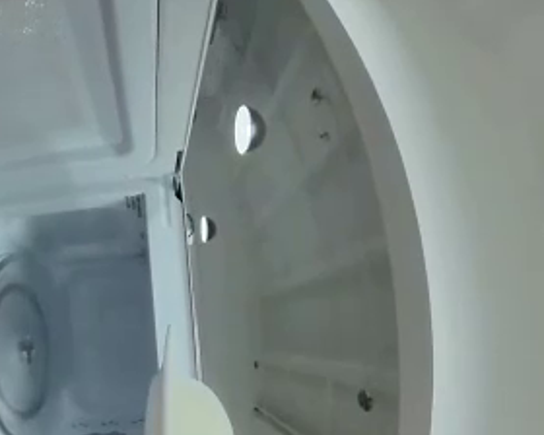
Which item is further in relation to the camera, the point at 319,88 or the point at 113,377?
the point at 319,88

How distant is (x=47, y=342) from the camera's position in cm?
31.1

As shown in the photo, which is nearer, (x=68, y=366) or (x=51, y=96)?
(x=51, y=96)

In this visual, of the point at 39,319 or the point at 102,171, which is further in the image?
the point at 39,319

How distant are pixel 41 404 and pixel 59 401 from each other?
0.070 metres

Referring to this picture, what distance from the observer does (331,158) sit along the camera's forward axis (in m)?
3.602

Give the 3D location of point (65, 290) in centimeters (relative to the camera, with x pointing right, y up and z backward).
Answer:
(-33.4, -10.1, -39.2)

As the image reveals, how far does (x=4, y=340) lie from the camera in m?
0.199

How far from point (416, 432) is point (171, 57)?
161.2 centimetres

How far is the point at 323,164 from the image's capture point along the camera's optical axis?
3.668m

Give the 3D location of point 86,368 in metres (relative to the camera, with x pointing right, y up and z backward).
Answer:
(-0.291, -0.232, -0.361)

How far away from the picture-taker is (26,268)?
288 mm

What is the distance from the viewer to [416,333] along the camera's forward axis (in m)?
1.318

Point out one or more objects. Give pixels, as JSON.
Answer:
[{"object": "plate", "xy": [179, 426]}]

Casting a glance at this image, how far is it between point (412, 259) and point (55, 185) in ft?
4.810

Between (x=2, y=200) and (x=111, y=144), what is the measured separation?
117 millimetres

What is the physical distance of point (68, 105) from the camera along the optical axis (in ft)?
0.485

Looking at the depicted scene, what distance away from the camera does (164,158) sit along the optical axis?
0.709 feet
